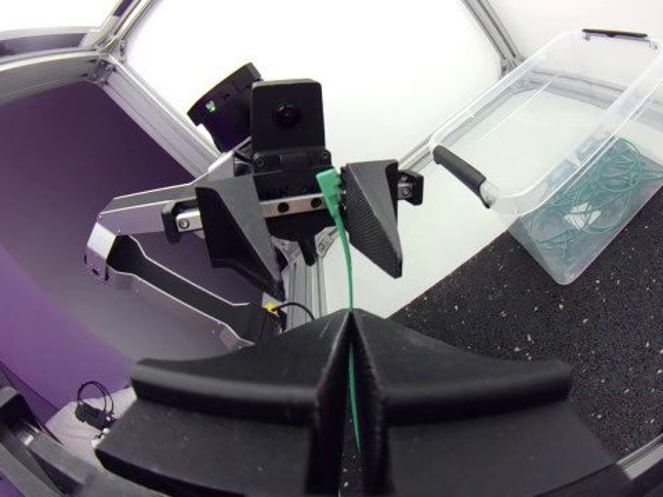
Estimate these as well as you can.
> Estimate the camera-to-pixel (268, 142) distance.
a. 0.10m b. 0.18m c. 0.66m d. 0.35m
b
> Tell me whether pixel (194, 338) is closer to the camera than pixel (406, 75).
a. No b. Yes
a
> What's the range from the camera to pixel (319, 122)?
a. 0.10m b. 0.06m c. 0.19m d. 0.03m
c
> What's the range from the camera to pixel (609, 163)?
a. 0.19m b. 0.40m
a
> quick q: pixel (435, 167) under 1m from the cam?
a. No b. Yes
b
